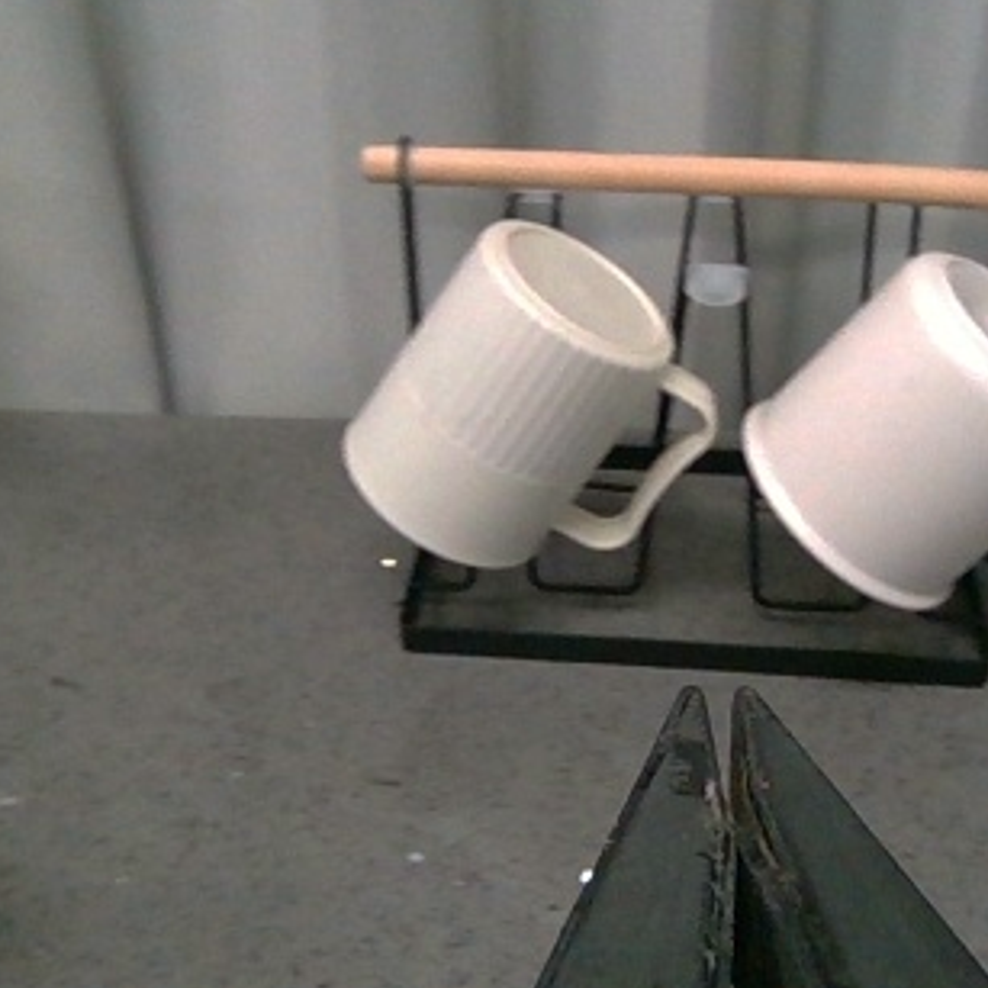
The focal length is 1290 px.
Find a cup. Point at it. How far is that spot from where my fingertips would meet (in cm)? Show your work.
Where the fingertips would meet: at (682, 722), depth ≈ 10.0 cm
Cup: at (539, 352), depth ≈ 41.5 cm
Ahead = object depth - fingertip depth = 41.5 - 10.0 = 31.5 cm
Right of the fingertips ≈ -2.2 cm
Down from the fingertips ≈ -4.9 cm
Straight-line distance = sqrt(ahead^2 + right^2 + down^2) = sqrt(31.5^2 + (-2.2)^2 + (-4.9)^2) = 32.0 cm
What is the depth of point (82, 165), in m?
0.573
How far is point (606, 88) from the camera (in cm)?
56.8
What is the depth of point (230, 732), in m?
0.463
